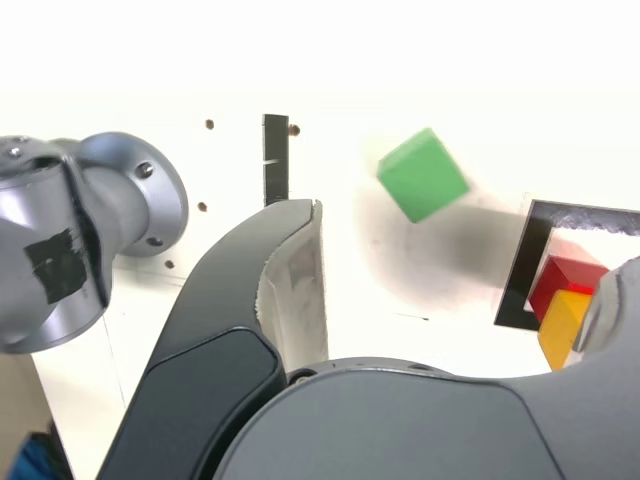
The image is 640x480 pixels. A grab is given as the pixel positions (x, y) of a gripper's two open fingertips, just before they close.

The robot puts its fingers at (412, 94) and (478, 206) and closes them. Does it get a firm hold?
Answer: Yes

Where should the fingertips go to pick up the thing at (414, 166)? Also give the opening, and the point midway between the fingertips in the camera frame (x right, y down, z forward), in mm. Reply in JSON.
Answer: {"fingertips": [[381, 195], [463, 141]], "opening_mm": 63, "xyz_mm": [69, -47, 260]}

